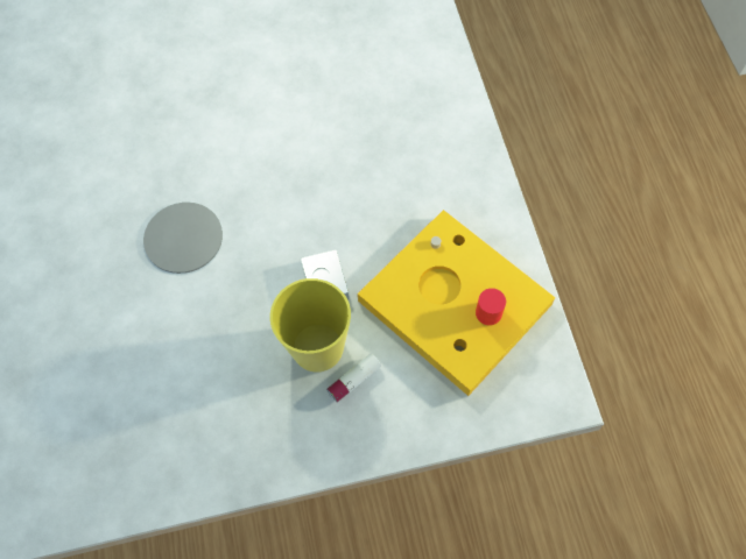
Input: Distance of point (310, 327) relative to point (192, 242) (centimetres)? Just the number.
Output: 20
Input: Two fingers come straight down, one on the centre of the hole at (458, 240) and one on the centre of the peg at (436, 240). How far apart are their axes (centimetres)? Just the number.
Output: 3
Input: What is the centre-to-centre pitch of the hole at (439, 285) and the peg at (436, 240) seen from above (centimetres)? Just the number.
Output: 6
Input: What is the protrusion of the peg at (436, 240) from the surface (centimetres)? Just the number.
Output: 1
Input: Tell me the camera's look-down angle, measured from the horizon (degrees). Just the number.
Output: 66
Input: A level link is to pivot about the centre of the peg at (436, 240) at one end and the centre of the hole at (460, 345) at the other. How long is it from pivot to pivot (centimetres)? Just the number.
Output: 14
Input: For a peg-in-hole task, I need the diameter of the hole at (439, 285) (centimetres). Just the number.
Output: 5
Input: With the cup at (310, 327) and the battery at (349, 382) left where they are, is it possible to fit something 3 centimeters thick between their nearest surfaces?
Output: no
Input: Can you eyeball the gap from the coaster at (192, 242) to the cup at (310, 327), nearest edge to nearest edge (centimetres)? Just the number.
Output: 15
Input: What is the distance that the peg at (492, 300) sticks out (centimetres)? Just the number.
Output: 4
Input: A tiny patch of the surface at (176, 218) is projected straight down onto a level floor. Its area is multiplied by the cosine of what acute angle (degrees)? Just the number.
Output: 0
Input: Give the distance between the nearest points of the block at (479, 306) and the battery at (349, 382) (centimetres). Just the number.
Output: 4
